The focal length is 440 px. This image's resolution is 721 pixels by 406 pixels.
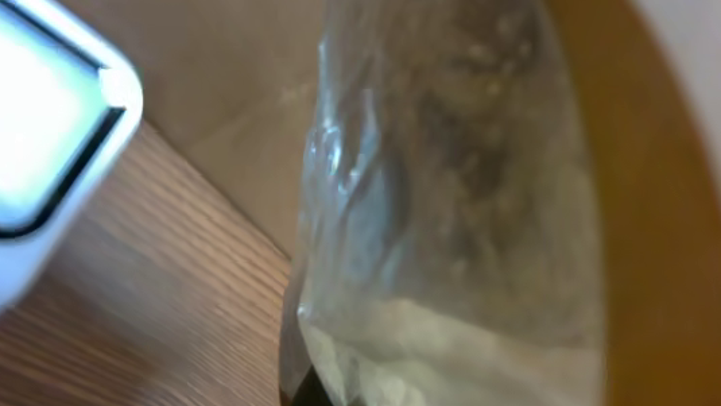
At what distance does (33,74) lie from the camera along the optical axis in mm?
178

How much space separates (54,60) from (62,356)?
155 mm

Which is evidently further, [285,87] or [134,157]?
[134,157]

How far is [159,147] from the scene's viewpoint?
1.007 ft

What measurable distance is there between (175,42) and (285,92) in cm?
7.0

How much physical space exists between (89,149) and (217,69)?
95mm

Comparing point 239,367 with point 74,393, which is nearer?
point 74,393

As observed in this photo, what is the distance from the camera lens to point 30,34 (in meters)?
0.18

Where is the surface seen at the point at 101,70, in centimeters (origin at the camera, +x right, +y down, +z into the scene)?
(-11.8, -6.0, 19.6)

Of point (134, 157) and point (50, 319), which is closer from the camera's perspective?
point (50, 319)

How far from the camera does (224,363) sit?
0.996 ft

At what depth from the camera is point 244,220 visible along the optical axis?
0.35m

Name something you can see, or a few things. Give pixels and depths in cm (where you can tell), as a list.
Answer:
- clear crinkled plastic packet (441, 189)
- white square barcode scanner (10, 136): 17.4 cm

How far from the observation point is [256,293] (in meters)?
0.34

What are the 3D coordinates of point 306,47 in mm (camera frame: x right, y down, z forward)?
(-29, -84, 237)

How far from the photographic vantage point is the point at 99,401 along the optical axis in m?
0.24

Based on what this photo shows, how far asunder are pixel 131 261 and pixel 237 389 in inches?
4.56

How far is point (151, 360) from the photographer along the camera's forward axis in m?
0.27
